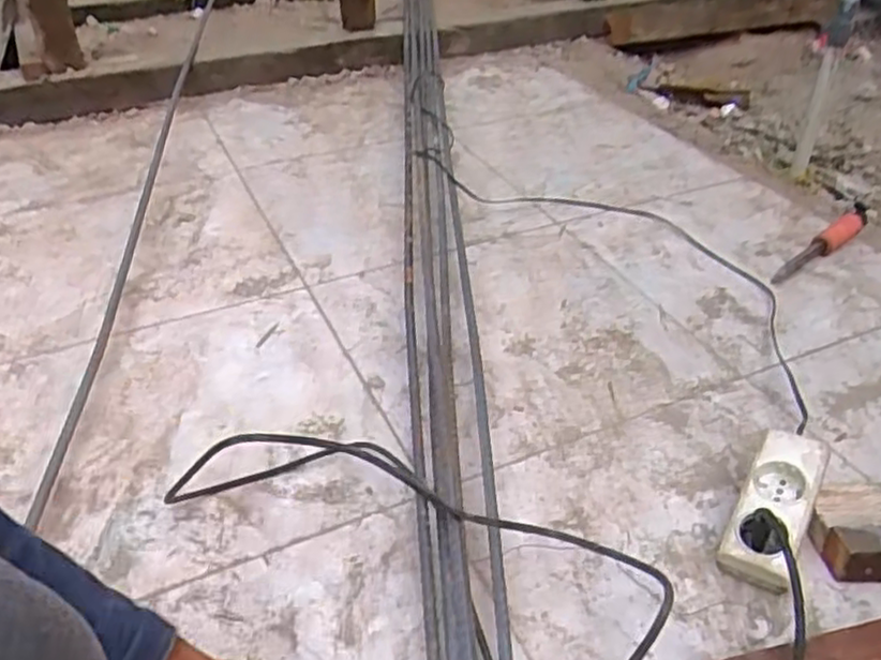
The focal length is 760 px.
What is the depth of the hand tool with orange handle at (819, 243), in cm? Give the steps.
Edges: (773, 284), (866, 206)
Real span ~ 17.2 cm
Span in pixels = sqrt((866 - 773)**2 + (284 - 206)**2) = 121 px
Distance = focal length * real span / span in pixels = 760 * 17.2 / 121 = 108.0 cm
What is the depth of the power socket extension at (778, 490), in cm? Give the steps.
Edges: (794, 434), (748, 582)
Real span ~ 13.6 cm
Span in pixels = sqrt((794 - 748)**2 + (582 - 434)**2) = 155 px
Distance = focal length * real span / span in pixels = 760 * 13.6 / 155 = 66.7 cm
